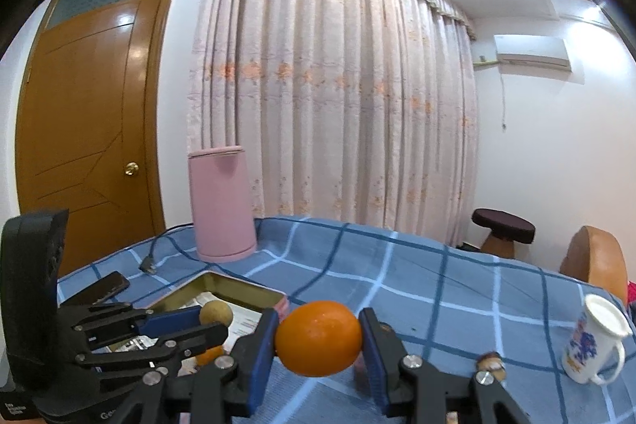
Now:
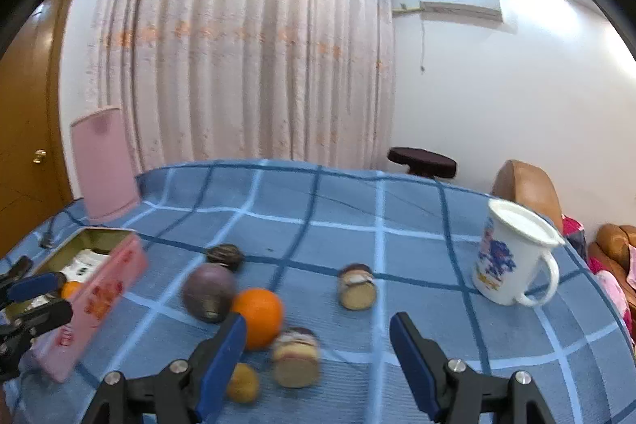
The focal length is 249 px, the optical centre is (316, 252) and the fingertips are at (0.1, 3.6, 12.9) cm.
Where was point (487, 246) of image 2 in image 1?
[578, 336]
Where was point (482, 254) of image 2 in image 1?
[574, 342]
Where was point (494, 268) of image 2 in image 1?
[581, 355]
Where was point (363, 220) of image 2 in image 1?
[483, 305]
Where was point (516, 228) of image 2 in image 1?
[602, 324]
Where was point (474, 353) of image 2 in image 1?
[559, 422]
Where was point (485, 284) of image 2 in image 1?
[571, 366]
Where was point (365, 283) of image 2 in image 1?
[500, 369]
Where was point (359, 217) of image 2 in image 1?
[480, 301]
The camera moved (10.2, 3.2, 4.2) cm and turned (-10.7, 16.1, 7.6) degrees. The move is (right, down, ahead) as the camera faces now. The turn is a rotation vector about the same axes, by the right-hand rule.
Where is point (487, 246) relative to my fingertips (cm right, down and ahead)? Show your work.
Same point in image 1: (578, 336)
Lens distortion: too large to triangulate
Depth ~ 22.6 cm
Right of the camera ~ 18.8 cm
Down from the camera ~ -0.7 cm
Offset = (right, down, depth) - fingertips = (18.8, -0.7, 22.6) - (0.1, 3.6, 12.9) = (18.7, -4.3, 9.7) cm
Between the fingers? no
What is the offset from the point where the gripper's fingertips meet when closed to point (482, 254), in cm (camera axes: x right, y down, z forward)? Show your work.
Same point in image 1: (574, 342)
Lens distortion: too large to triangulate
Depth ~ 23.5 cm
Right of the camera ~ 18.8 cm
Down from the camera ~ 0.2 cm
Offset = (right, down, depth) - fingertips = (18.8, 0.2, 23.5) - (0.1, 3.6, 12.9) = (18.7, -3.4, 10.6) cm
Between the fingers? no
